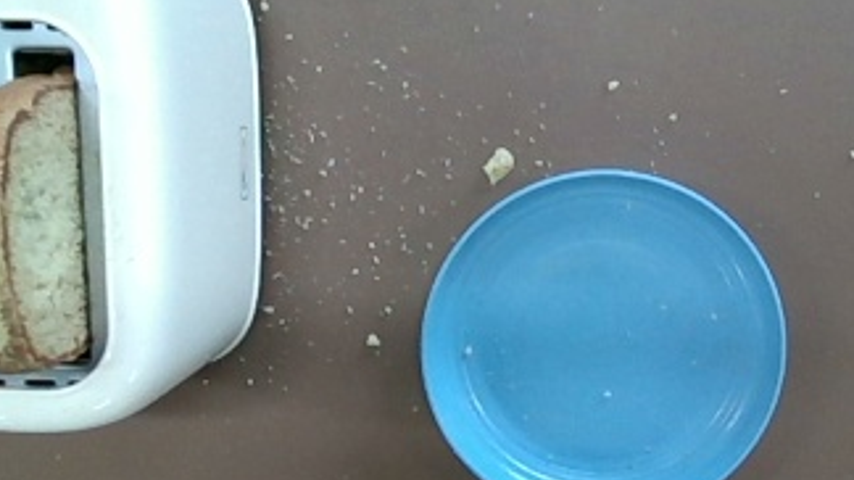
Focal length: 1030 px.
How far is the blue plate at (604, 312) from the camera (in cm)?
55.9
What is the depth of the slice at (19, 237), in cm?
37.2
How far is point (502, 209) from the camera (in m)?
0.54
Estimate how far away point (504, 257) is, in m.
0.56
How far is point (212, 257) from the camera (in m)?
0.48
